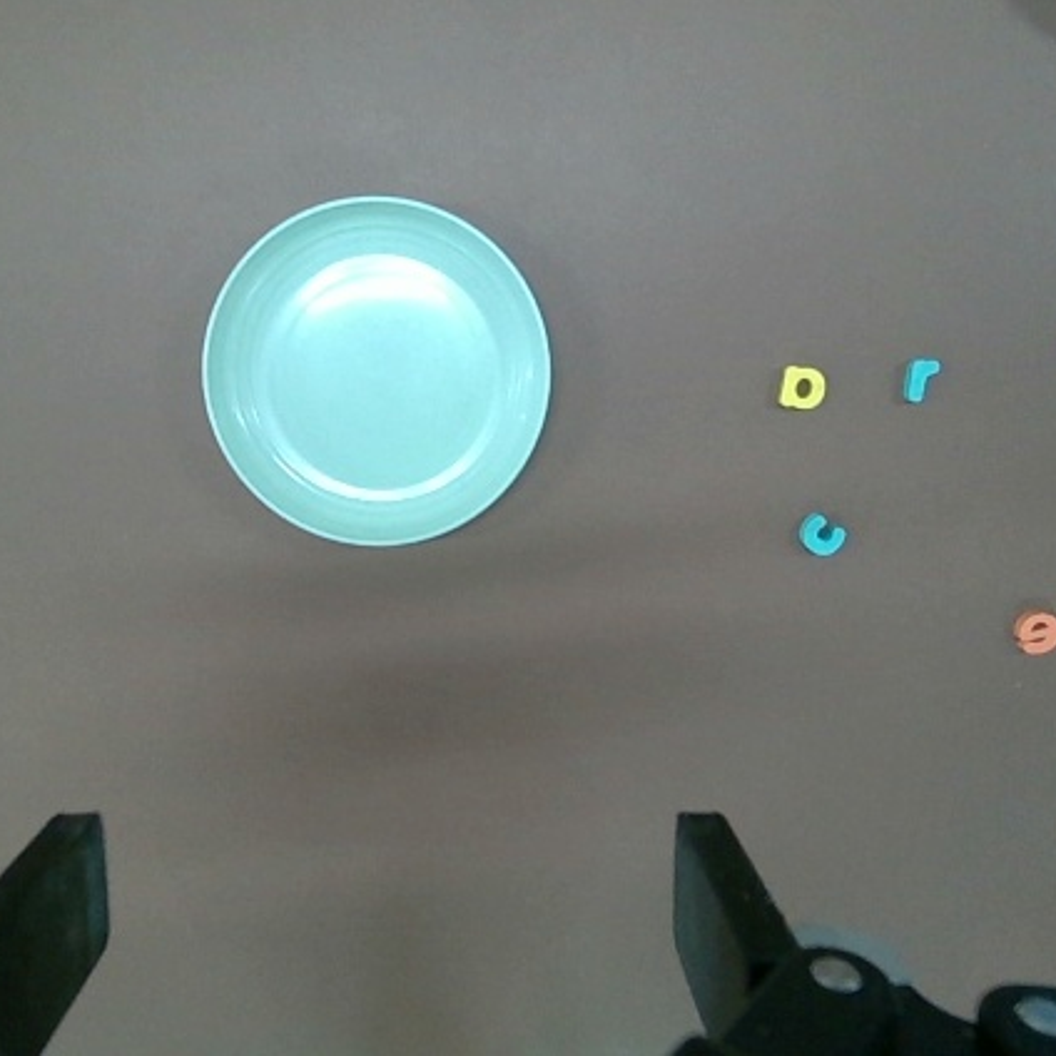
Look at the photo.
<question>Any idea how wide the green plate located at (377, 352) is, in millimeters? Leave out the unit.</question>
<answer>196</answer>
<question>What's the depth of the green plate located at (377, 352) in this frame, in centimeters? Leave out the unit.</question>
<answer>57</answer>
